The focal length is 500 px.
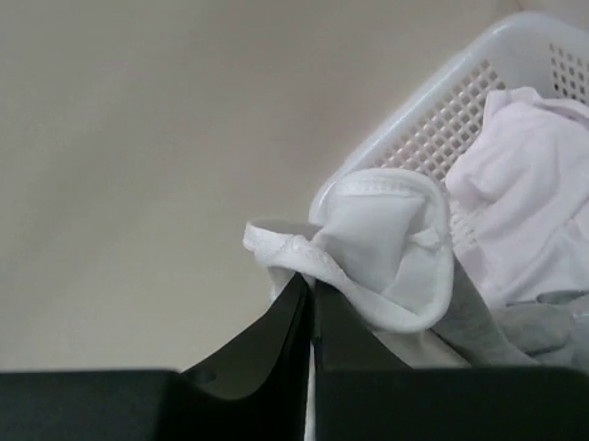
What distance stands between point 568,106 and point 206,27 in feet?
0.949

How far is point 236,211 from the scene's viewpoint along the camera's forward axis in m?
0.457

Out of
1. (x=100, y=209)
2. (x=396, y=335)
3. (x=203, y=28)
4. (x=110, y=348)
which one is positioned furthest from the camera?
(x=110, y=348)

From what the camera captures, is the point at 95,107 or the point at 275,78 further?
the point at 275,78

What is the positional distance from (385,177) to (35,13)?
27.4 cm

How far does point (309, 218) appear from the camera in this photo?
486mm

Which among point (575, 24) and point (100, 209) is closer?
point (575, 24)

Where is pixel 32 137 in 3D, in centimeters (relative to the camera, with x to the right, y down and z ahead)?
(-18.4, -5.8, 36.0)

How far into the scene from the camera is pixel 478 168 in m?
0.419

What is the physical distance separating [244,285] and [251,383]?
17.87 inches

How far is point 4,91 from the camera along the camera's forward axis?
1.099 ft

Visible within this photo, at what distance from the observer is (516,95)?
1.398 feet

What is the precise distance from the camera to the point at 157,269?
1.545 ft

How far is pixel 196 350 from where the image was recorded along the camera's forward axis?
1.843 ft

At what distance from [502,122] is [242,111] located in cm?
22.4

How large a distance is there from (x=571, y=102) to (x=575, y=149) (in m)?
0.046

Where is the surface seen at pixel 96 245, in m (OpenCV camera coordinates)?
(-0.167, 0.021, 0.433)

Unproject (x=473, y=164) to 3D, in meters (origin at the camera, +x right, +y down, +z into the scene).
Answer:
(0.158, -0.050, 0.427)

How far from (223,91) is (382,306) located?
0.286 meters

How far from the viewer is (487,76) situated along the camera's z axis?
423 mm

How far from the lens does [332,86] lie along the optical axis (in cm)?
40.5

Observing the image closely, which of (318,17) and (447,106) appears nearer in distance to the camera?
(318,17)

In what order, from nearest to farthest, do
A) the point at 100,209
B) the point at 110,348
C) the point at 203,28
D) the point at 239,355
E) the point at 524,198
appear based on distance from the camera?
the point at 239,355
the point at 203,28
the point at 524,198
the point at 100,209
the point at 110,348
